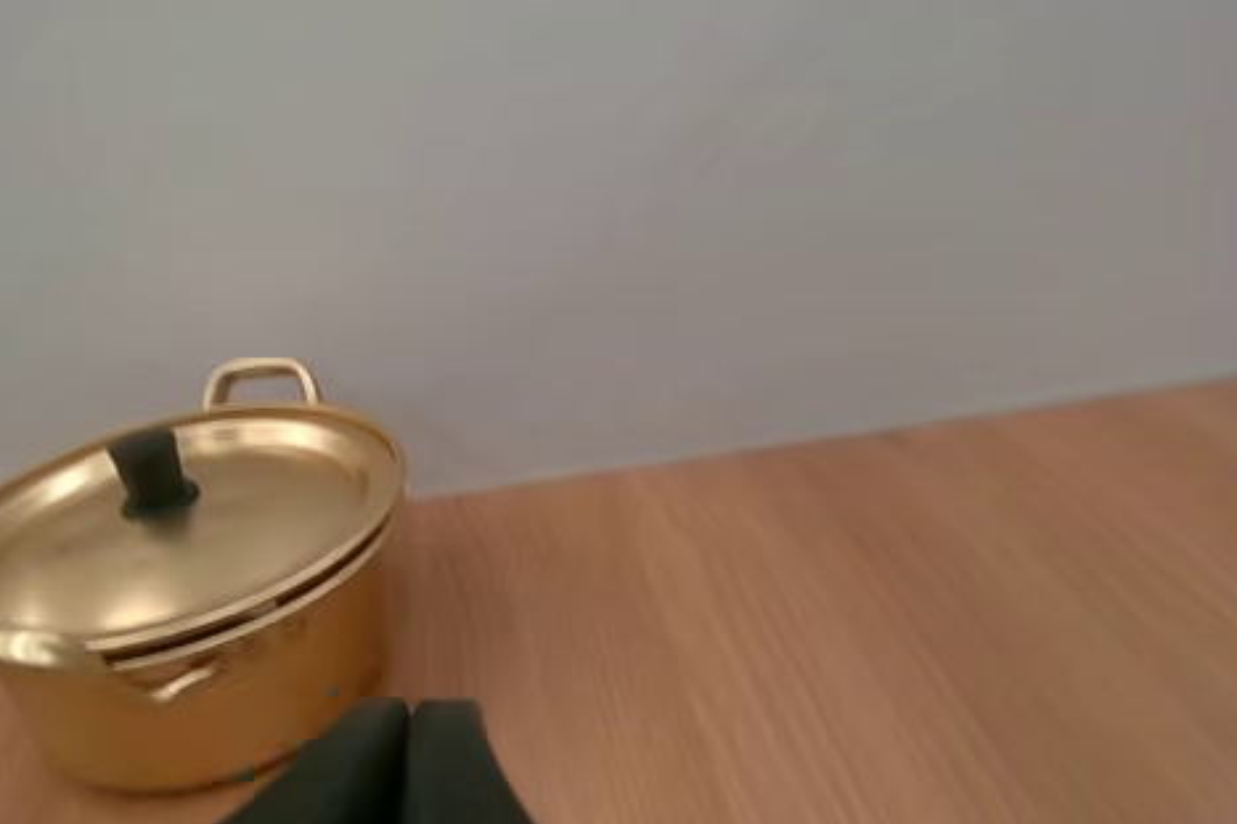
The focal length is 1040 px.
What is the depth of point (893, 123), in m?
0.45
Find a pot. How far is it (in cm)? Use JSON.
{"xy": [168, 605], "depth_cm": 30.5}
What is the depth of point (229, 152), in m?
0.43
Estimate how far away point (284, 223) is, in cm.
44.7
